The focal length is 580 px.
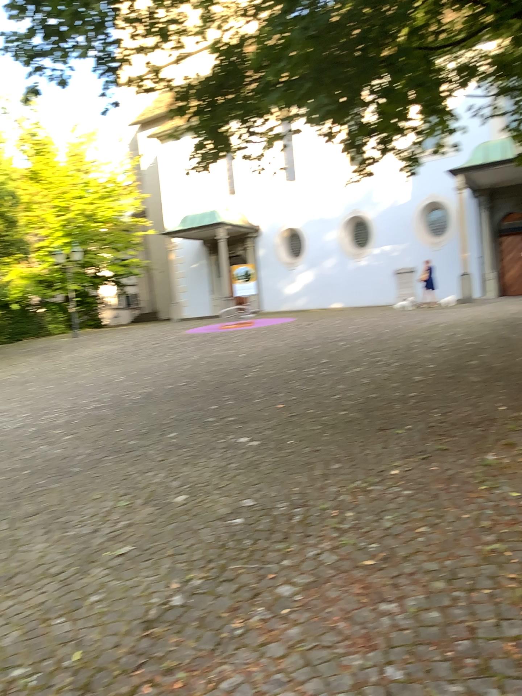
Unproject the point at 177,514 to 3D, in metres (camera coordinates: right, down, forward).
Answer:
(-0.52, 1.09, 3.62)

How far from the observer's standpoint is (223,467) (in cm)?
448

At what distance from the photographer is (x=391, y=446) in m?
4.53

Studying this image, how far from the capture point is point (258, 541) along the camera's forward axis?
307 cm

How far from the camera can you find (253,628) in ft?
7.51

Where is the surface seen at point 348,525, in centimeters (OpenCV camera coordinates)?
(48, 100, 312)

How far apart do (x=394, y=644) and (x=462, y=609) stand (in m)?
0.33

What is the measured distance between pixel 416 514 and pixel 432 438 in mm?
1565

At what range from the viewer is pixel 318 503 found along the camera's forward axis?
138 inches

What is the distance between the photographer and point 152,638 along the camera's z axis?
2.30m

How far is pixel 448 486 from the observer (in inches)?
137

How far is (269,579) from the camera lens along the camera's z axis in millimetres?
2652

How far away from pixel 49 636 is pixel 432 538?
180cm

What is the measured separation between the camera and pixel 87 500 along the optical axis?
4.12 m

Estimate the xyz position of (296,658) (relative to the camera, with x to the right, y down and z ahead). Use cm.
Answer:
(13, 114, 208)

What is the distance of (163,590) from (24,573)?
92cm
